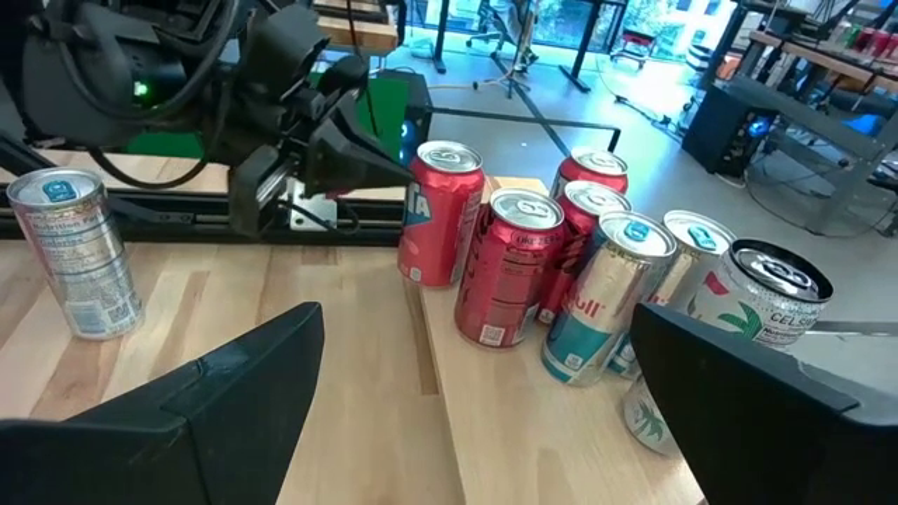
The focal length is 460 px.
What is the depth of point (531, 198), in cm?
33.7
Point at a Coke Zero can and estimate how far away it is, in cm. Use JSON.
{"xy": [587, 198], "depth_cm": 35.1}
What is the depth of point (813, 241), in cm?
252.8
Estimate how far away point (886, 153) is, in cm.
234.0
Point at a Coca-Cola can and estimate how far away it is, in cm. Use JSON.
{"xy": [515, 243], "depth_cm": 31.1}
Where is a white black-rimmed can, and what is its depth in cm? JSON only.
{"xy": [762, 296], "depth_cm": 23.6}
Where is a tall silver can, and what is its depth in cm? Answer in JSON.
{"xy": [58, 195], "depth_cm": 30.7}
